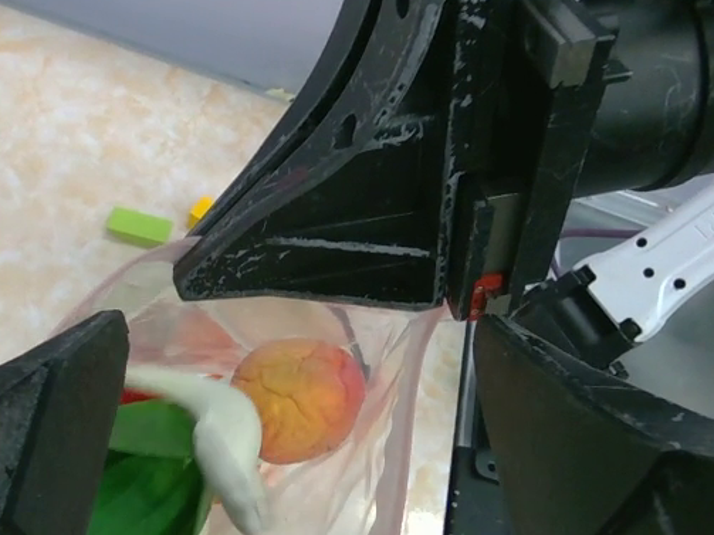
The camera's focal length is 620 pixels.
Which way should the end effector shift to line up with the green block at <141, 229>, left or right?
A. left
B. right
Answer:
A.
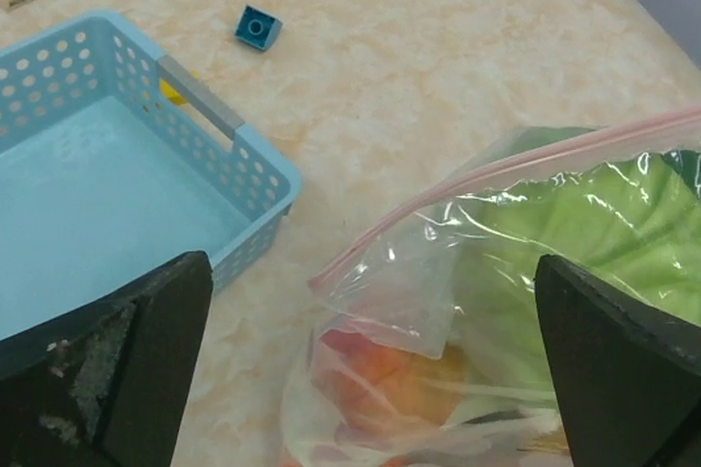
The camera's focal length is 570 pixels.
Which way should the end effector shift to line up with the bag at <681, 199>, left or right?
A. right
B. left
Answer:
A.
